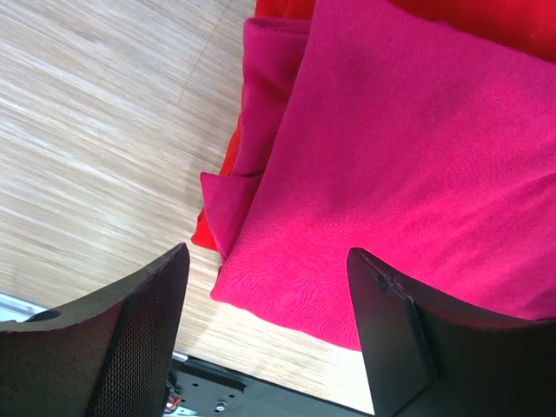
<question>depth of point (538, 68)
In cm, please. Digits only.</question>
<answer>11.5</answer>
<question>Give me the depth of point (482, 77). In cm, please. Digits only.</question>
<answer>11.6</answer>
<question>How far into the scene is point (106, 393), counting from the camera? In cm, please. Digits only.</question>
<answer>7.3</answer>
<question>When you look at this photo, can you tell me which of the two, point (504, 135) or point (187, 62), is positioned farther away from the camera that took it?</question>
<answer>point (187, 62)</answer>
